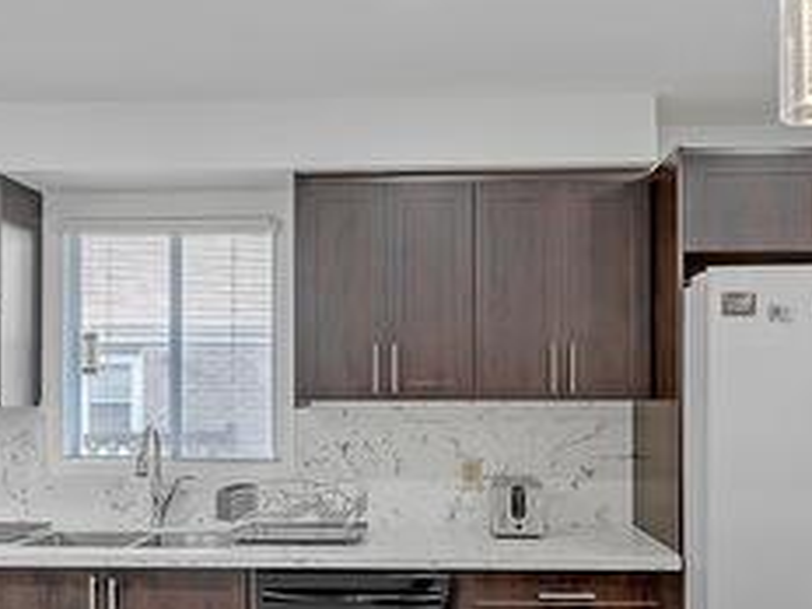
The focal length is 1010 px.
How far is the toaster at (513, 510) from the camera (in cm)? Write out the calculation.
Endpoints: (517, 474), (517, 538)
Actual span: about 23.8 cm
Span in pixels = 538 - 474 = 64 px
Distance from the camera = focal length * actual span / span in pixels = 1010 * 23.8 / 64 = 375.6 cm
